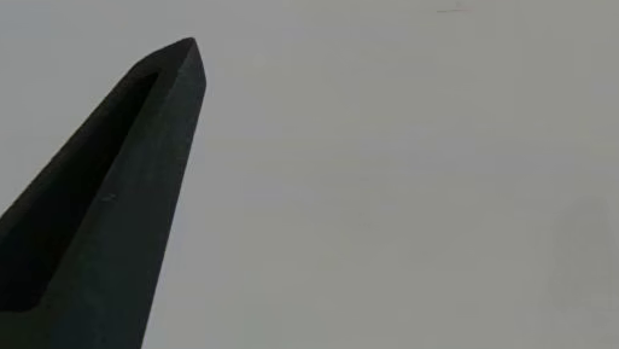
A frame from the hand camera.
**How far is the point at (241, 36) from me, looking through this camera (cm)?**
around 30.9cm

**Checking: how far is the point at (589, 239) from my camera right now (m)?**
around 0.227m

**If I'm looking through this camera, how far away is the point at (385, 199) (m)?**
around 0.245m

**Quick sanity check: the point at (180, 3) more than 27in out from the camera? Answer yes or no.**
no

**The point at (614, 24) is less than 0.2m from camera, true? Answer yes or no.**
no

